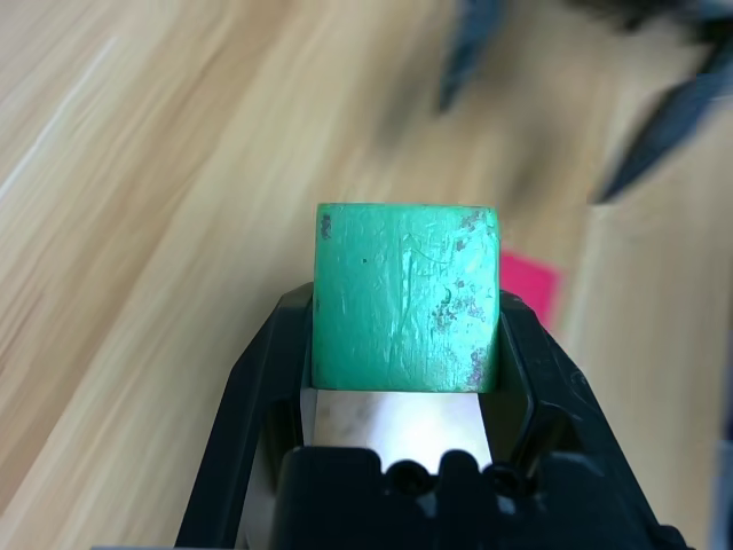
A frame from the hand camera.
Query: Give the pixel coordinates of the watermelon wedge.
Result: Not in view.
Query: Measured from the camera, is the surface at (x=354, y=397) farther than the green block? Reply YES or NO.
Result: YES.
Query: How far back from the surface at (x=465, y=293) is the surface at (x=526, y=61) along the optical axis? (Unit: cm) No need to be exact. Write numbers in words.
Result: Nineteen centimetres.
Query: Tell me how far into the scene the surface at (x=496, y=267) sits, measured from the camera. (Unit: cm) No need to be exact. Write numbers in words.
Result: Nine centimetres.
